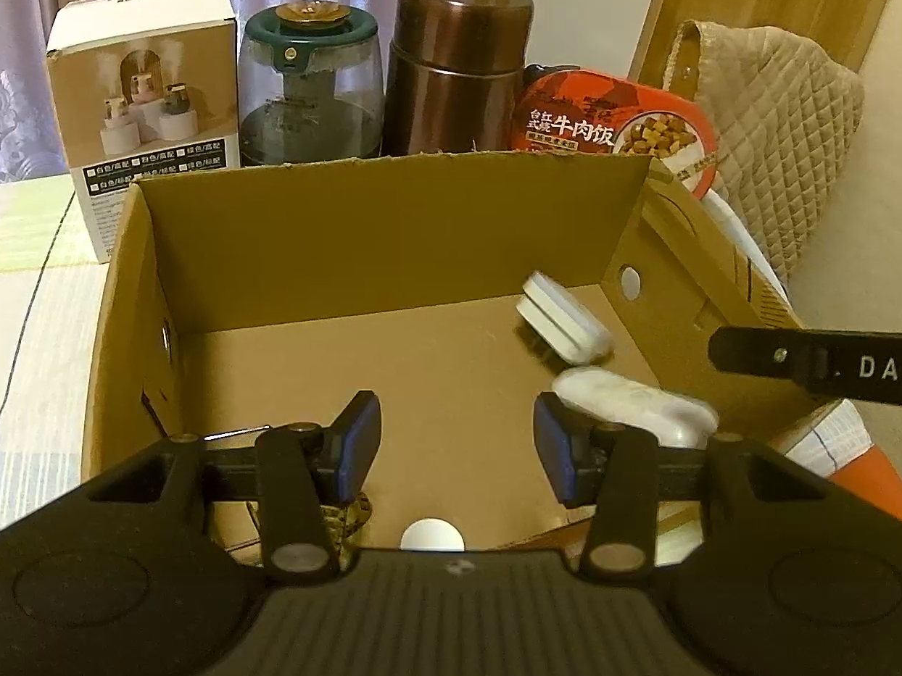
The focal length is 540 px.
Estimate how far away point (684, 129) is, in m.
0.463
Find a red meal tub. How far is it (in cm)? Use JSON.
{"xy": [618, 130], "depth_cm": 47.1}
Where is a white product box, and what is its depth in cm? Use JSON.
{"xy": [143, 101], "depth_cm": 29.9}
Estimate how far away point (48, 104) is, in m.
1.008
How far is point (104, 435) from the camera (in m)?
0.153
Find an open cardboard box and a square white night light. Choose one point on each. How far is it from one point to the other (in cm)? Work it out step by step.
Open cardboard box: pixel (386, 238), depth ≈ 32.8 cm
Square white night light: pixel (565, 314), depth ≈ 33.9 cm
Offset across the image ≈ 12.1 cm
Depth offset = 33.9 − 32.8 = 1.1 cm
Distance = √(offset across the image² + depth offset²) = √(12.1² + 1.1²) = 12.1 cm
